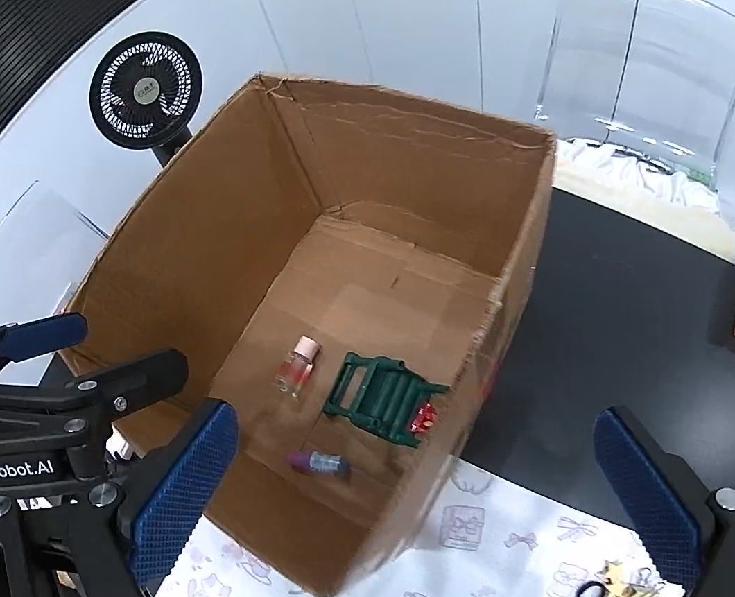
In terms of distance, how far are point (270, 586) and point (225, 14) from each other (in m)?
1.631

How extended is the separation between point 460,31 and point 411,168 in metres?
0.988

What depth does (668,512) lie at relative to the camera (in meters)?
0.066

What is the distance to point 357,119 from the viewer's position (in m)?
0.347

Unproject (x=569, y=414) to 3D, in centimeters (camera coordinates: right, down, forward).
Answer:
(18.9, 11.3, 36.4)

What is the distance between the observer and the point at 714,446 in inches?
11.96

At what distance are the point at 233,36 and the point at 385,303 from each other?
1414mm

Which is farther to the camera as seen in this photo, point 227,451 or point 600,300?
point 600,300

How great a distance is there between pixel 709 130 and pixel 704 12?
287mm

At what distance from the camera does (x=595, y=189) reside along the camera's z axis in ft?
2.566

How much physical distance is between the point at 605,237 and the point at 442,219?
0.659 feet

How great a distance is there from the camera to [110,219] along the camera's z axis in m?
1.241

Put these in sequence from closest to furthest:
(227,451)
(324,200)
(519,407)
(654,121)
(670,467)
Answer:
(670,467)
(227,451)
(519,407)
(324,200)
(654,121)

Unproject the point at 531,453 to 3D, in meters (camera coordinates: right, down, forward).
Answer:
(0.149, 0.146, 0.358)

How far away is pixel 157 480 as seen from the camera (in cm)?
8.1

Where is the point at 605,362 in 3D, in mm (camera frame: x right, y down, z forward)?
(235, 66, 376)

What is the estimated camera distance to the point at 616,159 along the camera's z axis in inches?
31.57

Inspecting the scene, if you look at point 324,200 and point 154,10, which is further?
point 154,10

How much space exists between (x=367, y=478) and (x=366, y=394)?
0.085 meters

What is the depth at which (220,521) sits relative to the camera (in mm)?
181

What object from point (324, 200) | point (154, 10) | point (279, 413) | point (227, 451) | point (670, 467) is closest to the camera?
point (670, 467)

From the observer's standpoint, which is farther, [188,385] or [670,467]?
[188,385]

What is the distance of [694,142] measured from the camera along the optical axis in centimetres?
72.7
